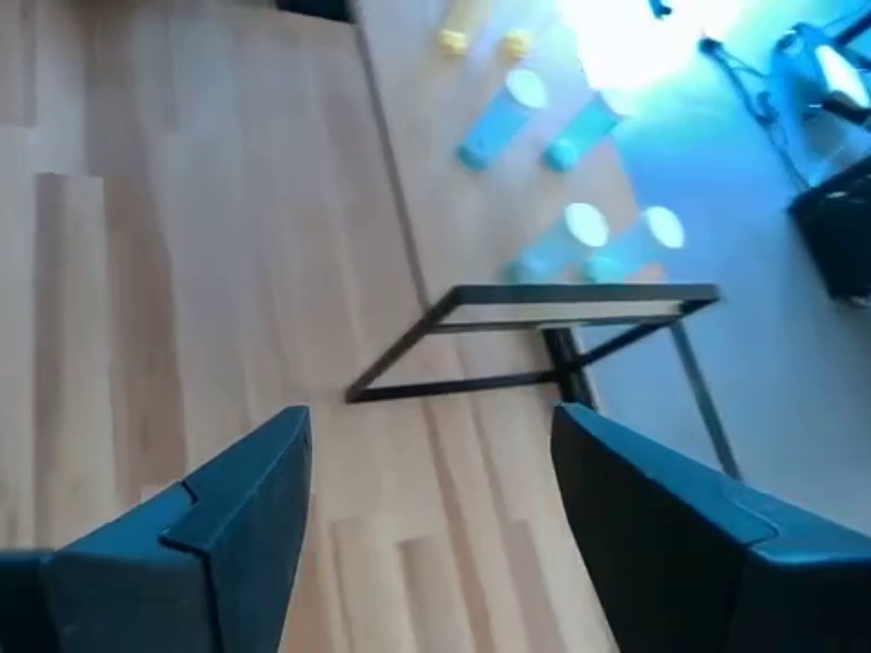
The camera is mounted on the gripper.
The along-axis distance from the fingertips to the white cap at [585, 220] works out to 21 centimetres.
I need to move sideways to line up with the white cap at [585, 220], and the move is 9 centimetres right.
